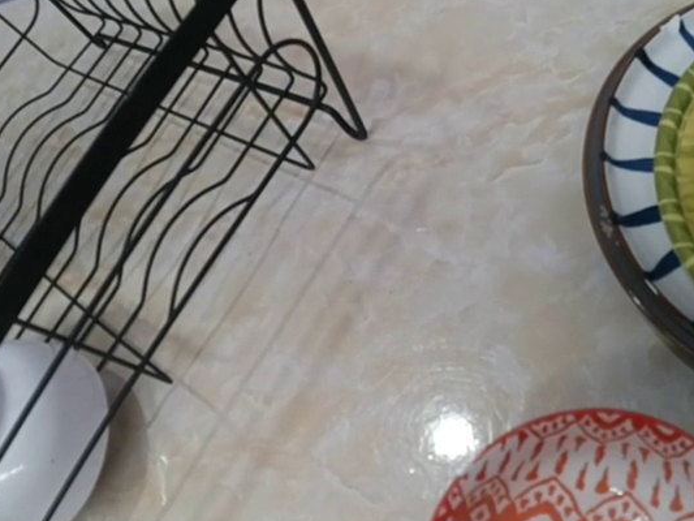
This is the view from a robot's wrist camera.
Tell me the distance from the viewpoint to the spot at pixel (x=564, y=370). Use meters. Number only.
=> 0.282
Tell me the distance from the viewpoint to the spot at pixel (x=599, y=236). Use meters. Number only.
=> 0.271
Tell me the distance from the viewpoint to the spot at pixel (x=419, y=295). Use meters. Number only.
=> 0.323
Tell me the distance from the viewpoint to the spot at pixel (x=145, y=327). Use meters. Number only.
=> 0.381
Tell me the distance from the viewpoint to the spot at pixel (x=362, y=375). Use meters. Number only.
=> 0.317
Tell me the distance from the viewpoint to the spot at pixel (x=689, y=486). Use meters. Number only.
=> 0.214
